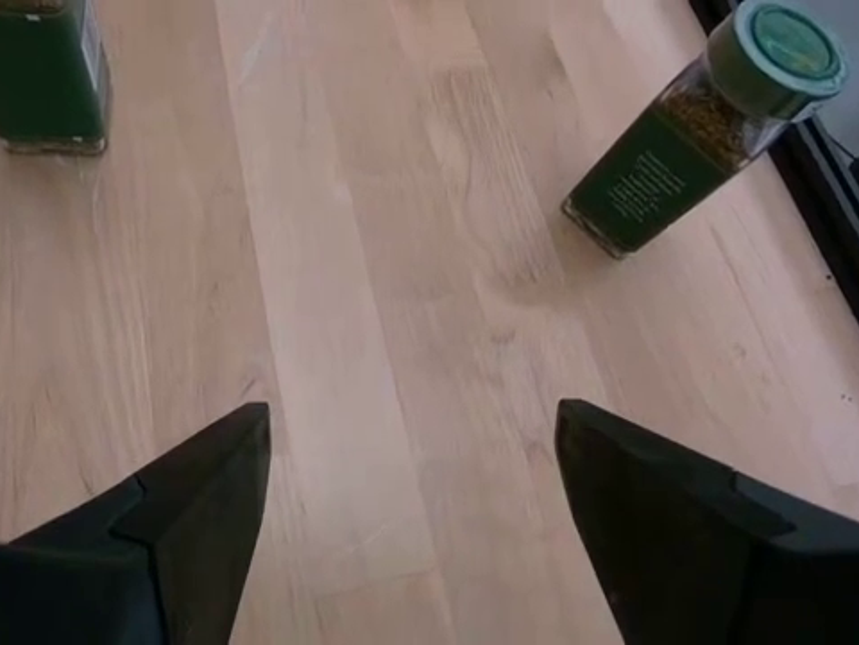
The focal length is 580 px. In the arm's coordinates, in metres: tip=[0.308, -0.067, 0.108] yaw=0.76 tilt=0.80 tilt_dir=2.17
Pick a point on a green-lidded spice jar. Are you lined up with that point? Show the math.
Green-lidded spice jar: pixel (765, 74)
Where the gripper would land if lowered vertically: (333, 507)
Error right in the image ≈ 0.124 m
Error up in the image ≈ 0.123 m
Image right, in the arm's axes = (cos(yaw), sin(yaw)) = (cos(0.76), sin(0.76)) = (0.725, 0.689)
Image up, in the arm's axes = (-sin(yaw), cos(yaw)) = (-0.689, 0.725)
Move = error right × image right + error up × image up = 0.124 × (0.725, 0.689) + 0.123 × (-0.689, 0.725) = (0.005, 0.175) m
New position = tip + move = (0.308, -0.067) + (0.005, 0.175) = (0.313, 0.108) m
Distance to move = √(0.005² + 0.175²) = 0.175 m
Lined up (within 0.02 m)? 0.175 ≥ 0.02, so no
